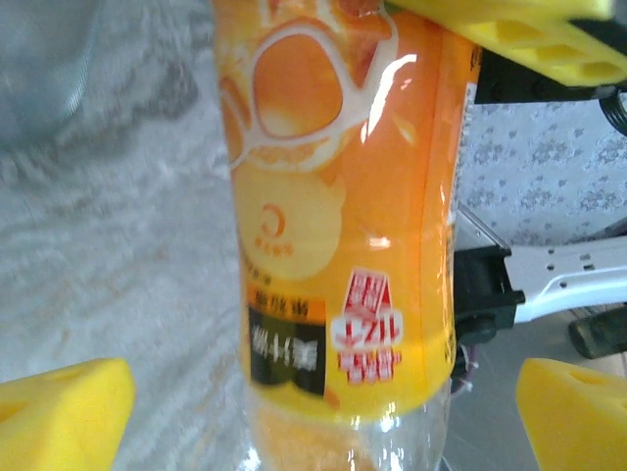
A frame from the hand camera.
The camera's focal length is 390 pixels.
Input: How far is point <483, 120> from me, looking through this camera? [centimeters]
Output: Depth: 59.5 centimeters.
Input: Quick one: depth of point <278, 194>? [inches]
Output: That's 3.1 inches.
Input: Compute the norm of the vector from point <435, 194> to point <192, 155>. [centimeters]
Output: approx 38.7 centimeters
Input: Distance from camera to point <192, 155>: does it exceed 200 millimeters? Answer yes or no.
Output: yes
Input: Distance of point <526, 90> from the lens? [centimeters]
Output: Somewhere near 12.1 centimeters.
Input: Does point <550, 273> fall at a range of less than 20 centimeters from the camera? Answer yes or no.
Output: no
